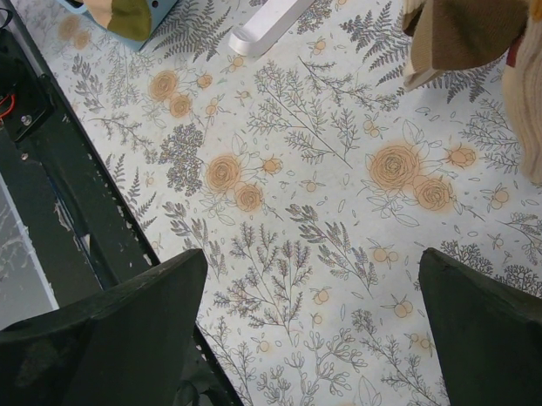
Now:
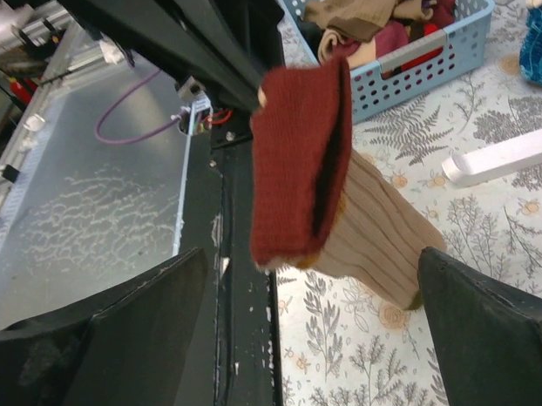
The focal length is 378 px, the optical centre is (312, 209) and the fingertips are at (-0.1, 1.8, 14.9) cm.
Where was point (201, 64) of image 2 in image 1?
out of view
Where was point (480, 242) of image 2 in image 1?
[292, 97]
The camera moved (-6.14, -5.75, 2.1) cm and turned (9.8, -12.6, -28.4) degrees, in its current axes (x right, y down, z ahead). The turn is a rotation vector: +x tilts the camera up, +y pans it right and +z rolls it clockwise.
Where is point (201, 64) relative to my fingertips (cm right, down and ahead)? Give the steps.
Match in image 1: out of view, so can't triangulate
Estimated depth ≈ 16.3 cm
Right of the camera = (x − centre x) × depth ÷ focal length = (201 − 312) × 16.3 ÷ 378 = -4.8 cm
Down from the camera = (y − centre y) × depth ÷ focal length = (64 − 209) × 16.3 ÷ 378 = -6.3 cm
From the fingertips = (right, down, depth) − fingertips = (-4.8, -6.3, 16.3) − (-0.1, 1.8, 14.9) = (-4.7, -8.1, 1.4) cm
Between the fingers? no
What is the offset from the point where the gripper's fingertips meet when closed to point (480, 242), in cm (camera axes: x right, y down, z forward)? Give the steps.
Match in image 1: (292, 97)
Lens distortion: small
With the camera's turn undone = (292, 97) rotated by (-9.8, 12.6, 28.4) degrees = (412, 184)
Parallax in x = 412 − 480 = -68 px
Pixels from centre = 412 − 312 = 100 px
Depth = (focal length × move right − pixels from centre × move ahead) ÷ parallax = (378 × (-6.14) − 100 × 2.1) ÷ (-68) = (-2320.92 − 210) ÷ (-68) = -2530.92 ÷ (-68) = 37.2 cm
Right of the camera = (x − centre x) × depth ÷ focal length = (480 − 312) × 37.2 ÷ 378 = 16.5 cm
Down from the camera = (y − centre y) × depth ÷ focal length = (242 − 209) × 37.2 ÷ 378 = 3.2 cm
From the fingertips = (right, down, depth) − fingertips = (16.5, 3.2, 37.2) − (-0.1, 1.8, 14.9) = (16.6, 1.4, 22.3) cm
Between the fingers? no
